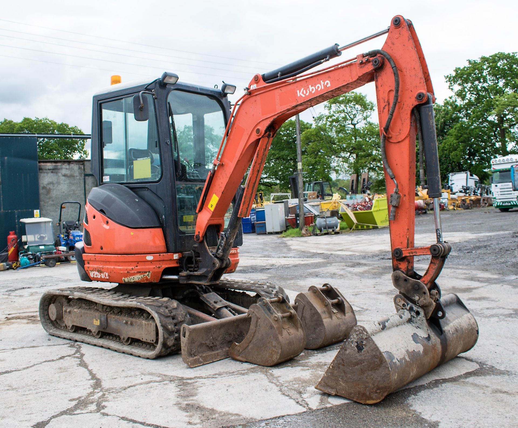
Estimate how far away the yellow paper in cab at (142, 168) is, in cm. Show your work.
Endpoints: (142, 158), (142, 178)
Actual span ≈ 24.2 cm
Apparent span = 178 - 158 = 20 px
Focal length ≈ 480 px
Depth = focal length × actual span / apparent span = 480 × 24.2 / 20 = 580.8 cm
